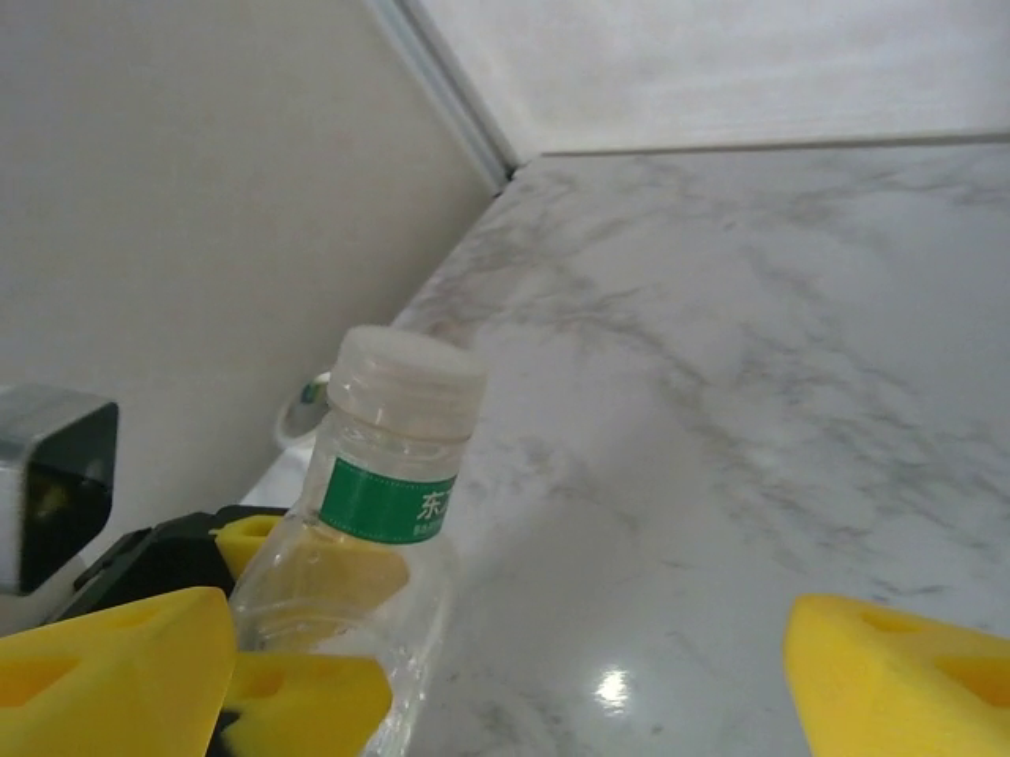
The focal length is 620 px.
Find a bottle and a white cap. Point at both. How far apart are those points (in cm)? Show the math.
Bottle: pixel (352, 576), depth ~ 16.5 cm
White cap: pixel (412, 385), depth ~ 15.3 cm
Offset in the image plane ~ 5.4 cm
Depth offset = 16.5 - 15.3 = 1.2 cm
Distance = sqrt(offset in the image plane**2 + depth offset**2) = sqrt(5.4**2 + 1.2**2) = 5.5 cm
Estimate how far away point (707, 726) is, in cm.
30.0
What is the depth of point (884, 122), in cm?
46.1
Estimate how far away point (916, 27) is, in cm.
39.7
